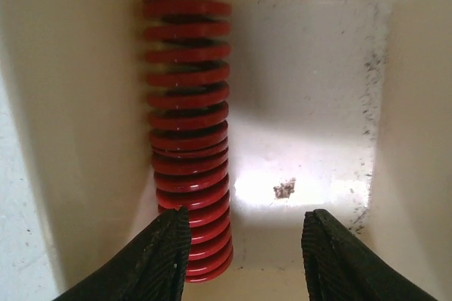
How far left or right should I steer the arm to line up with the large spring at column 188, row 126? I'd say 0.022 metres left.
What's the remaining forward stroke to the large spring at column 188, row 126? About 0.021 metres along the axis.
